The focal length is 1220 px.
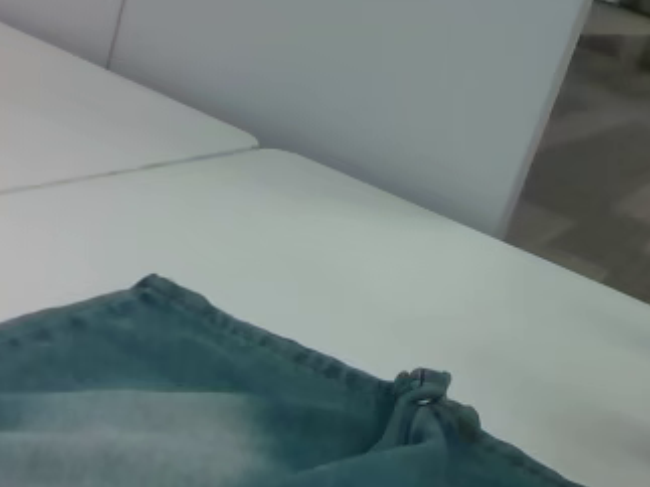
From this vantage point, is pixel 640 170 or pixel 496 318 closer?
pixel 496 318

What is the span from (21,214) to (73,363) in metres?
0.188

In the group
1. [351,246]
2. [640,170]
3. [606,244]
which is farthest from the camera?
[640,170]

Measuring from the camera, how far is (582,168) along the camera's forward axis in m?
4.851

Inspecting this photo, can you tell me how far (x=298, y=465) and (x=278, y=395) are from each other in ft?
0.202

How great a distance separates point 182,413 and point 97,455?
2.30 inches

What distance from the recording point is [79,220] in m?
0.718

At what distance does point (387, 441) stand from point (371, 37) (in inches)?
21.21

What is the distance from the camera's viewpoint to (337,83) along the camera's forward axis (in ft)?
3.374

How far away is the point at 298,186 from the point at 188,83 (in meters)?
0.227

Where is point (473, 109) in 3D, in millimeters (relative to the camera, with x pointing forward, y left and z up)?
(979, -119, 107)

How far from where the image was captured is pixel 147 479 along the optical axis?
461 millimetres

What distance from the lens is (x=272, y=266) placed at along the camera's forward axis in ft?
2.423

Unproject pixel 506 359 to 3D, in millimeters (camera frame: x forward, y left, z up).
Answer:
(702, -104, -67)

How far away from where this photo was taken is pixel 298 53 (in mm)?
1039

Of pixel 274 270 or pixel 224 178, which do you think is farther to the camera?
pixel 224 178

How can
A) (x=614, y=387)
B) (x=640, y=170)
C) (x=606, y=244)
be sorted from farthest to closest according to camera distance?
(x=640, y=170) → (x=606, y=244) → (x=614, y=387)

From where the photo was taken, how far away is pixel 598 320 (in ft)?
2.676

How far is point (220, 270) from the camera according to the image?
706 millimetres

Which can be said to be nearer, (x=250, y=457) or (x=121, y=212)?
(x=250, y=457)

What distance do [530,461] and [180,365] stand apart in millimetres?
166

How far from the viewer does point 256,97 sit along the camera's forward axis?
106.4 centimetres

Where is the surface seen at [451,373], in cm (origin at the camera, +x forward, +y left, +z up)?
(65.6, -6.8, -7.0)
